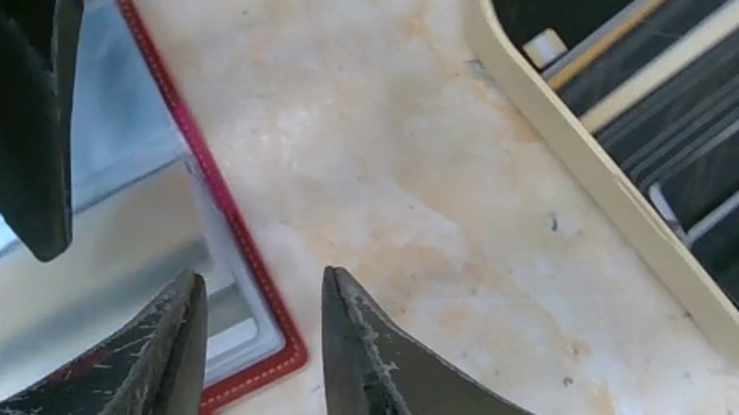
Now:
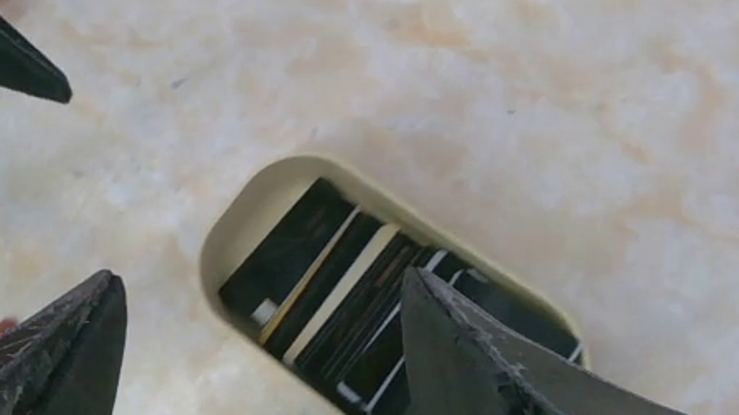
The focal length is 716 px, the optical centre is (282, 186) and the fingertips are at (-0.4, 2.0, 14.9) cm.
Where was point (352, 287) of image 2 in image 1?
[717, 41]
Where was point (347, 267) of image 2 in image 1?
[714, 7]
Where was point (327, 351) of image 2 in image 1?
[647, 133]
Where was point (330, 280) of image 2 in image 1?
[680, 22]
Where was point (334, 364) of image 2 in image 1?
[652, 155]
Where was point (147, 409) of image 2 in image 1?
[310, 150]
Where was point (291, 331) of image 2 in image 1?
[596, 87]
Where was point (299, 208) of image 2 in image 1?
out of view
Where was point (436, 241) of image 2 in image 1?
out of view
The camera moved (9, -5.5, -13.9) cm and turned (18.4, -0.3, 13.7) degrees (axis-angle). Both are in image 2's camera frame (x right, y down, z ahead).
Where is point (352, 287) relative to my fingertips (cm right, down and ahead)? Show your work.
Match in image 1: (717, 41)
Lens distortion: small
Corrected for the turn = (717, 41) rotated by (-18.4, 0.3, -13.7) degrees = (689, 175)
Disparity in x = 689 - 352 = 337 px
Pixels from centre = 689 - 282 = 407 px
Depth = (focal length × move right - pixels from centre × move ahead) / disparity = (716 × 9 - 407 × (-13.9)) / 337 = (6444 - (-5657.3)) / 337 = 12101.3 / 337 = 35.9 cm
Right of the camera = (x - centre x) × depth / focal length = (352 - 282) × 35.9 / 716 = 3.5 cm
Down from the camera = (y - centre y) × depth / focal length = (287 - 186) × 35.9 / 716 = 5.1 cm
From the fingertips = (right, down, depth) - fingertips = (3.5, 5.1, 35.9) - (-0.4, 2.0, 14.9) = (3.9, 3.1, 21.0) cm
Would the fingertips close on that exact spot? no
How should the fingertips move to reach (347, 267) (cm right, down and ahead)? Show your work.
Match in image 1: (714, 7)
Lens distortion: small
Corrected for the turn = (714, 7) rotated by (-18.4, 0.3, -13.7) degrees = (673, 146)
Disparity in x = 673 - 347 = 326 px
Pixels from centre = 673 - 282 = 391 px
Depth = (focal length × move right - pixels from centre × move ahead) / disparity = (716 × 9 - 391 × (-13.9)) / 326 = (6444 - (-5434.9)) / 326 = 11878.9 / 326 = 36.4 cm
Right of the camera = (x - centre x) × depth / focal length = (347 - 282) × 36.4 / 716 = 3.3 cm
Down from the camera = (y - centre y) × depth / focal length = (267 - 186) × 36.4 / 716 = 4.1 cm
From the fingertips = (right, down, depth) - fingertips = (3.3, 4.1, 36.4) - (-0.4, 2.0, 14.9) = (3.7, 2.1, 21.5) cm
Would the fingertips close on that exact spot? no
